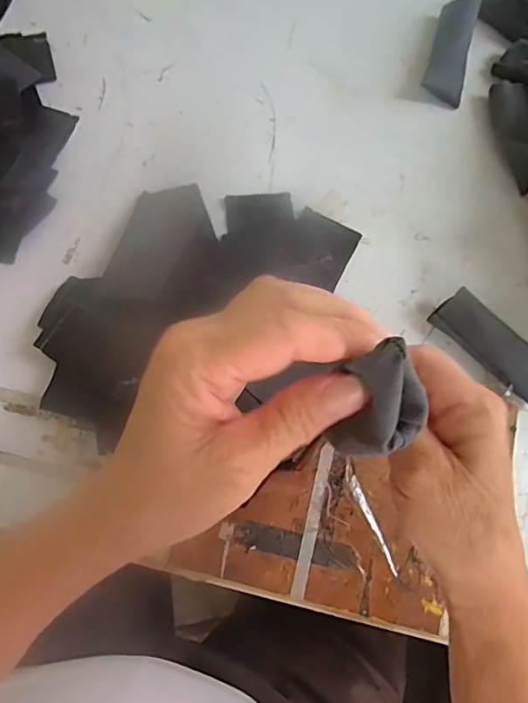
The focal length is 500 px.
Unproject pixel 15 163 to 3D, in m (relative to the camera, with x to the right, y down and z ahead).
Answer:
(-0.214, -0.160, 0.435)

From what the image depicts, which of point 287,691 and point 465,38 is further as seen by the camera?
point 465,38

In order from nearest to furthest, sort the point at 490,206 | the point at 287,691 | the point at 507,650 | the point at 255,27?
1. the point at 507,650
2. the point at 287,691
3. the point at 490,206
4. the point at 255,27

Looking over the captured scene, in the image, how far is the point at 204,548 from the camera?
1.124 ft

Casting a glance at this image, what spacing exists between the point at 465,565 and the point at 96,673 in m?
0.263

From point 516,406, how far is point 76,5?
1.792 feet

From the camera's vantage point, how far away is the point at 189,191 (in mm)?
450

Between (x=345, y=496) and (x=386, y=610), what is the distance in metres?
0.081

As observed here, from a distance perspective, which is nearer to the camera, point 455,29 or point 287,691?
point 287,691

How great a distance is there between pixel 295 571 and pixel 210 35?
1.624 feet

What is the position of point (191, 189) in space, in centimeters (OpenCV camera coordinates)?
(-6.4, -14.0, 45.0)

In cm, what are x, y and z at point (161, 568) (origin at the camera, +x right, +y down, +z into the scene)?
(-7.1, 15.2, 33.8)

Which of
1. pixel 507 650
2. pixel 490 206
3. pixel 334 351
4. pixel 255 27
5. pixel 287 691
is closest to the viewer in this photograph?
pixel 334 351

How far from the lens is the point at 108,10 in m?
0.512

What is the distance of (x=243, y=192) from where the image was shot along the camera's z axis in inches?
17.92

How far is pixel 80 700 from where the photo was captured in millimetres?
298

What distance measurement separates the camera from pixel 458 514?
8.16 inches

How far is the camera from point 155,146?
1.533 ft

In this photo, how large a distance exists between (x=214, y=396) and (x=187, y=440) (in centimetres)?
1.7

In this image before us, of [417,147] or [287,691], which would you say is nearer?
[287,691]

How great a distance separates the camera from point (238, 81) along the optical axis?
49.8cm

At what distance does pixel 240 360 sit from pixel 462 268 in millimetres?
342

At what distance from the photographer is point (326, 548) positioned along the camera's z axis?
348mm
